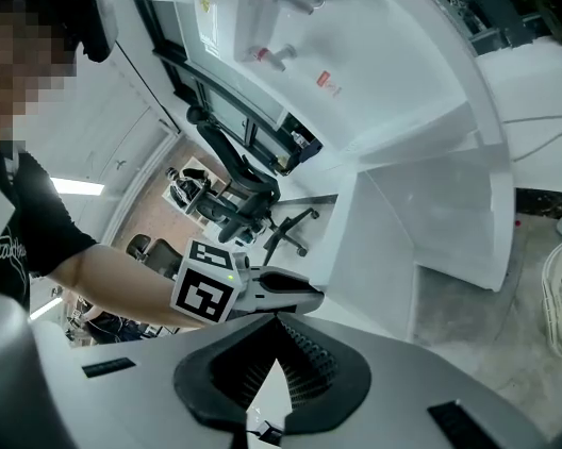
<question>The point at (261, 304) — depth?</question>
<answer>17.5cm</answer>
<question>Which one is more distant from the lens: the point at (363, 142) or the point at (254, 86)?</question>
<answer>The point at (254, 86)</answer>
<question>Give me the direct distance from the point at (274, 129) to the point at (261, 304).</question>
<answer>166.8cm</answer>
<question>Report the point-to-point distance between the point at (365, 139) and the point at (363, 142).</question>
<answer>0.5cm</answer>
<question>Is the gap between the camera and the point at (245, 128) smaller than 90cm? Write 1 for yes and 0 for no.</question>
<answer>0</answer>
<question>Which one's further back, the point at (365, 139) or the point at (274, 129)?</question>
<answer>The point at (274, 129)</answer>
